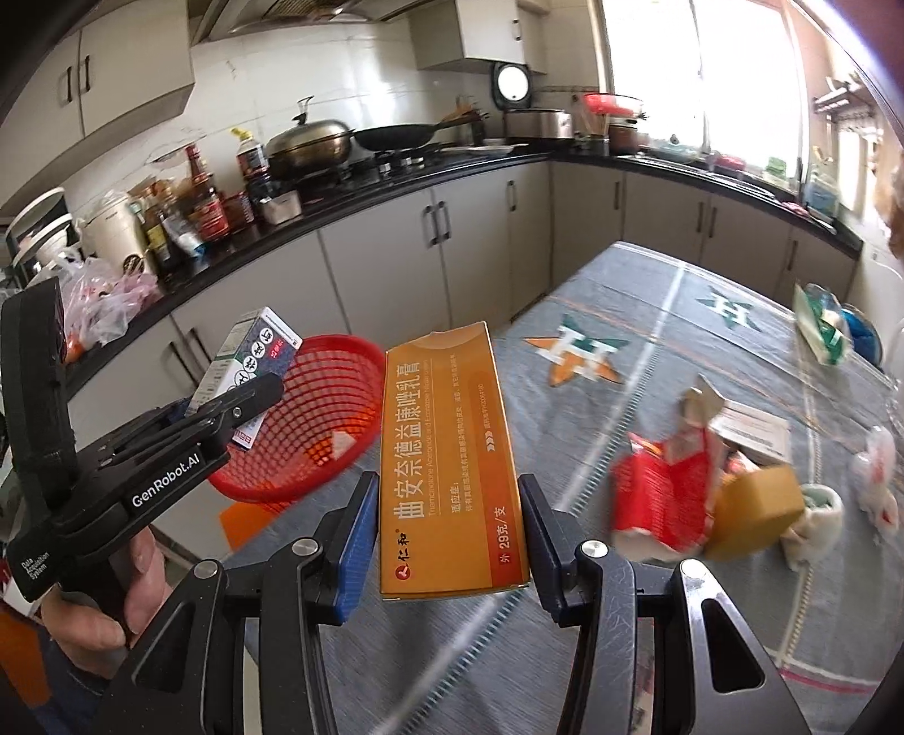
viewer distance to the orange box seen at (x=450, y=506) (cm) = 10
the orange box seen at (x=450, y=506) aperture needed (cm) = 4
